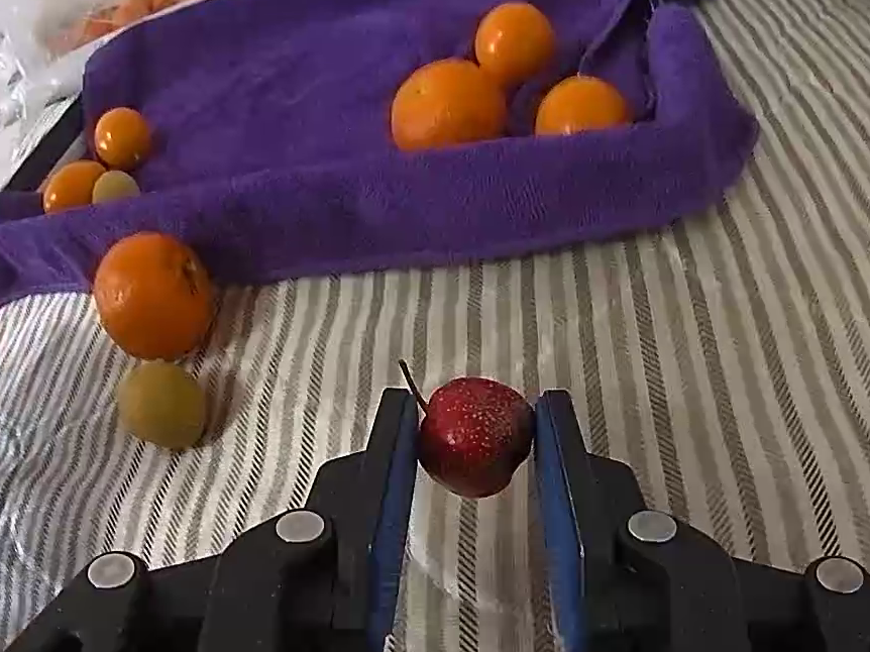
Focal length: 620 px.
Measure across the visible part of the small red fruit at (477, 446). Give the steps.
Actual span ≈ 2.4 cm
Edge pixels: (474, 377), (480, 499)
Span in the image = √((480 - 474)² + (499 - 377)²) = 122 px
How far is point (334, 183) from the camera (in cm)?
18.1
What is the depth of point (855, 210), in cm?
16.9
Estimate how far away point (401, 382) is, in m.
0.170
